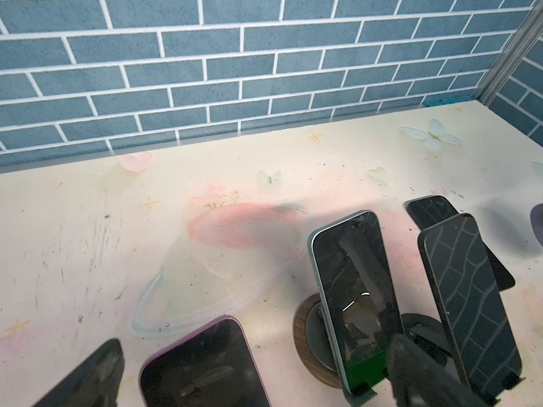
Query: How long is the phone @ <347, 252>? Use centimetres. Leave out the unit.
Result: 14.5
